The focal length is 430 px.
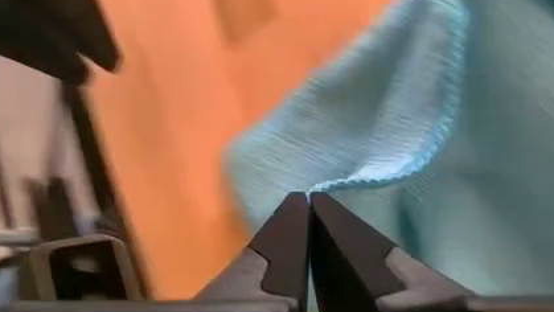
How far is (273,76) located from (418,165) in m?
0.080

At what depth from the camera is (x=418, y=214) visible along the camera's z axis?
0.531 feet

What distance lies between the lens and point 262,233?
0.265ft

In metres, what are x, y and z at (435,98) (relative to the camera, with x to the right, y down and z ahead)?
(0.057, -0.021, 0.154)

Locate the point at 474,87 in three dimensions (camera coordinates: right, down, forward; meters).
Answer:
(0.070, -0.024, 0.152)

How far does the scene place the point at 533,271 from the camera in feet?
0.478

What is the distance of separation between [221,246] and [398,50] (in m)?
0.121

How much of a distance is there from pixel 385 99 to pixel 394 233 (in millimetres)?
52

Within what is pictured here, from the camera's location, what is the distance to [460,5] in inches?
5.83

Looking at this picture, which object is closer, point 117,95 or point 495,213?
point 495,213

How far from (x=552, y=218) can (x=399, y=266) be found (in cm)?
10.2

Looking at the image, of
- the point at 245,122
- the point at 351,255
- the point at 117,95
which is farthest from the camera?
the point at 117,95

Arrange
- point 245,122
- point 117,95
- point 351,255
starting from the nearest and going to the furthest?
point 351,255 < point 245,122 < point 117,95

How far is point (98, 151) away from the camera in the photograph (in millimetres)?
255

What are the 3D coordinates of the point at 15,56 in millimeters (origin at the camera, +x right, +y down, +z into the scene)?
(-110, -42, 175)

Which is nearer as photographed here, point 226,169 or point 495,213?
point 495,213

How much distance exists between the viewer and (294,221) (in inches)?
3.41

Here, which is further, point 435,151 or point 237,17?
point 237,17

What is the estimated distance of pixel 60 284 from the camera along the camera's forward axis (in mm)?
199

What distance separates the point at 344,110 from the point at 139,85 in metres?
0.127

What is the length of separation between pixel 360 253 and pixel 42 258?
0.592 feet

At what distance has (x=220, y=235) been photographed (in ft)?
0.692

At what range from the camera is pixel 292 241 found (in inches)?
3.05
